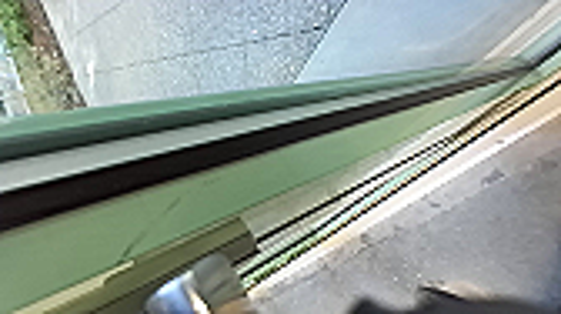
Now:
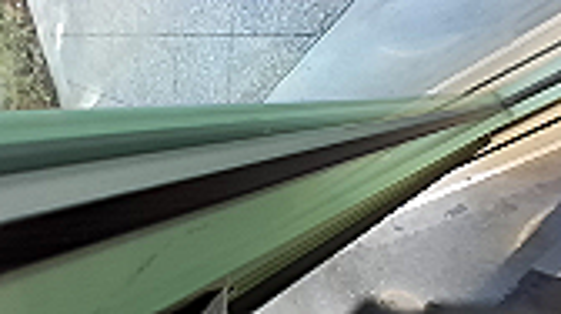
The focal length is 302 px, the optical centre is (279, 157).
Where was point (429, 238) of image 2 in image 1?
[468, 211]
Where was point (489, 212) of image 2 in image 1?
[527, 173]
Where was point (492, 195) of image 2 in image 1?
[528, 155]
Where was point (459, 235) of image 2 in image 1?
[499, 202]
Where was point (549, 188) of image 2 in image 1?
out of view
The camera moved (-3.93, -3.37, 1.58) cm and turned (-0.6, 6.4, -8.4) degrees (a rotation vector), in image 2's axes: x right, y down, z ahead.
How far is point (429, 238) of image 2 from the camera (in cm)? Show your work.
In image 1: (468, 211)
Lens distortion: small
Without the rotation = (468, 211) rotated by (0.6, -6.4, 8.4) degrees = (415, 228)
Disparity in x = 415 − 429 = -14 px
Pixels from centre = 415 − 279 = 136 px
Depth = (focal length × move right − pixels from centre × move ahead) / disparity = (302 × (-3.93) − 136 × 1.58) / (-14) = (-1186.86 − 214.88) / (-14) = -1401.74 / (-14) = 100.1 cm
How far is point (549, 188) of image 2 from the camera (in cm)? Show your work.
In image 1: out of view, so can't triangulate
Depth ≈ 75.6 cm
